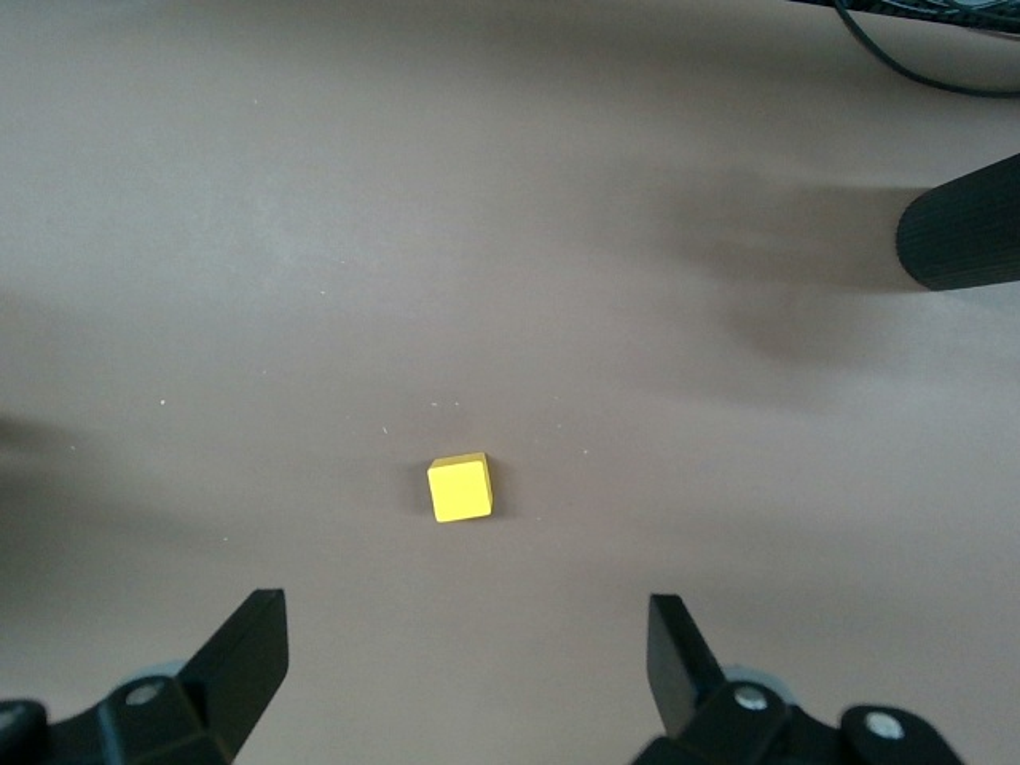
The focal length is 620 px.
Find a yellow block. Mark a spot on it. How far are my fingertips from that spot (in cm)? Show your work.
Where the fingertips would meet: at (473, 609), depth ~ 16.4 cm
Yellow block: at (458, 478), depth ~ 54.6 cm
Ahead = object depth - fingertip depth = 54.6 - 16.4 = 38.2 cm
Right of the fingertips ~ -3.8 cm
Down from the fingertips ~ 2.3 cm
Distance = sqrt(ahead**2 + right**2 + down**2) = sqrt(38.2**2 + (-3.8)**2 + 2.3**2) = 38.5 cm
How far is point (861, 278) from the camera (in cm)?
57.2
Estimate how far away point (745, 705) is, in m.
0.10
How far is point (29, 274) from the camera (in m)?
0.59
